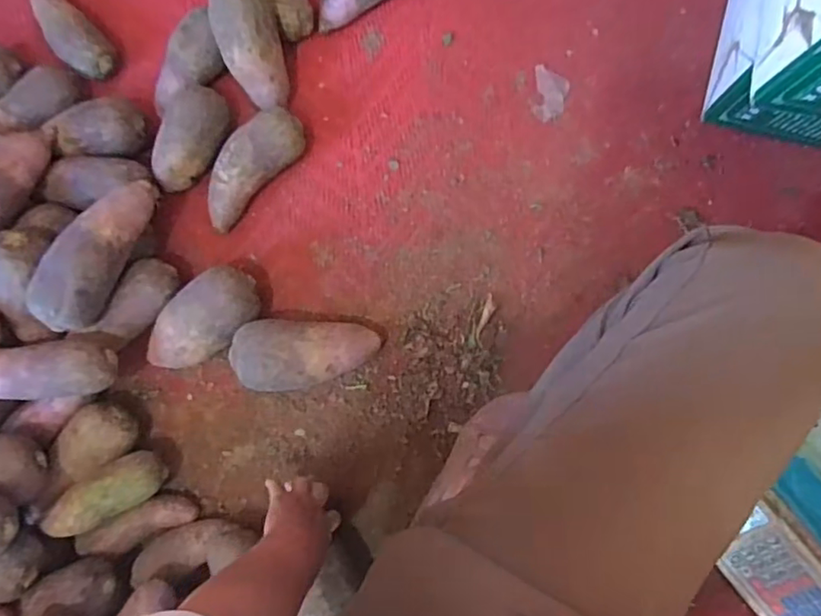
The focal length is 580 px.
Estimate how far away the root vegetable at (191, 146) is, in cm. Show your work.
Endpoints: (216, 91), (161, 188)
True size ≈ 14.0 cm
Apparent size = sqrt((216 - 161)^2 + (188 - 91)^2) = 112 px
Depth = focal length * true size / apparent size = 580 * 14.0 / 112 = 72.5 cm
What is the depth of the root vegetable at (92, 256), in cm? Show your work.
Endpoints: (130, 181), (54, 332)
True size ≈ 19.7 cm
Apparent size = sqrt((130 - 54)^2 + (332 - 181)^2) = 169 px
Depth = focal length * true size / apparent size = 580 * 19.7 / 169 = 67.6 cm
